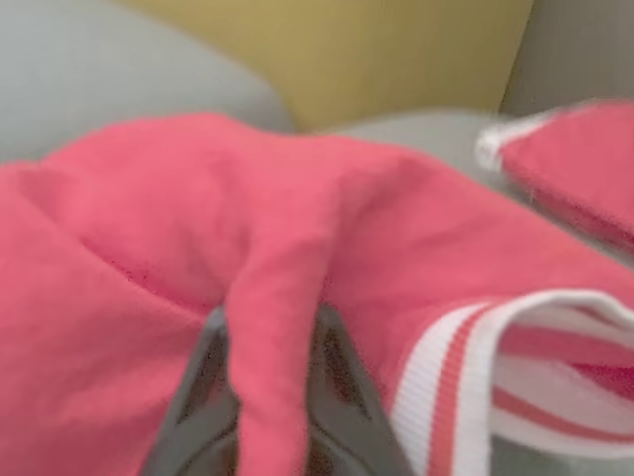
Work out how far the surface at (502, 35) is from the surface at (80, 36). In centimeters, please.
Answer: 48.3
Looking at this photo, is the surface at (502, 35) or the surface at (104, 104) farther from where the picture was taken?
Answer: surface at (502, 35)
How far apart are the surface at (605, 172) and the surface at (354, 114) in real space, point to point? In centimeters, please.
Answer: 35.3
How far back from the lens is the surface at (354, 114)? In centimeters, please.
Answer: 70.7
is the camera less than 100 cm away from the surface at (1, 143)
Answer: Yep.
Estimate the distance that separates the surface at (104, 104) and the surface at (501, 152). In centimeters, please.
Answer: 33.4
